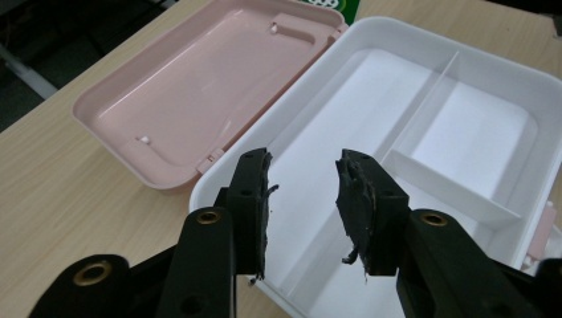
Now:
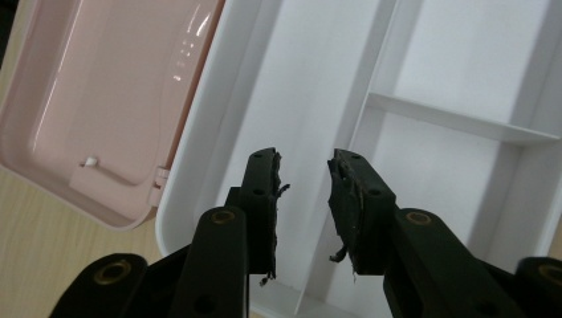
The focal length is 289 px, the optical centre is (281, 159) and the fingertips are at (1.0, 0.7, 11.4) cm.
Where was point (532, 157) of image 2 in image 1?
[499, 237]
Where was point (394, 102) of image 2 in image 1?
[408, 164]
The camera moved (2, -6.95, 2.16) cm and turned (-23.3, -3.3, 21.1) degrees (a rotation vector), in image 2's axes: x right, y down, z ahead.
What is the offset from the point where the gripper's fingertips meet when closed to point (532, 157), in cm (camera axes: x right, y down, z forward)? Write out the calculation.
Match in image 1: (499, 237)
Lens distortion: small
Corrected for the turn = (499, 237) rotated by (23.3, 3.3, -21.1) degrees = (526, 27)
Disparity in y = 27 - 157 = -130 px
Pixels from centre = 27 - 159 = -132 px
Depth = (focal length * move down - pixels from centre * move ahead) / disparity = (289 * (-6.95) - (-132) * 2.16) / (-130) = (-2008.55 - (-285.12)) / (-130) = -1723.43 / (-130) = 13.3 cm
Right of the camera = (x - centre x) * depth / focal length = (532 - 281) * 13.3 / 289 = 11.6 cm
Down from the camera = (y - centre y) * depth / focal length = (157 - 159) * 13.3 / 289 = -0.1 cm
Offset = (right, down, depth) - fingertips = (11.6, -0.1, 13.3) - (1.0, 0.7, 11.4) = (10.6, -0.8, 1.9) cm
If I closed now, would that point be between the fingertips? no
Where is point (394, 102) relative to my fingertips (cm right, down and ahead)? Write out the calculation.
Match in image 1: (408, 164)
Lens distortion: small
Corrected for the turn = (408, 164) rotated by (23.3, 3.3, -21.1) degrees = (413, -18)
Disparity in y = -18 - 102 = -120 px
Pixels from centre = -18 - 159 = -177 px
Depth = (focal length * move down - pixels from centre * move ahead) / disparity = (289 * (-6.95) - (-177) * 2.16) / (-120) = (-2008.55 - (-382.32)) / (-120) = -1626.23 / (-120) = 13.6 cm
Right of the camera = (x - centre x) * depth / focal length = (394 - 281) * 13.6 / 289 = 5.3 cm
Down from the camera = (y - centre y) * depth / focal length = (102 - 159) * 13.6 / 289 = -2.7 cm
Offset = (right, down, depth) - fingertips = (5.3, -2.7, 13.6) - (1.0, 0.7, 11.4) = (4.3, -3.4, 2.2) cm
If I closed now, would that point be between the fingertips? no
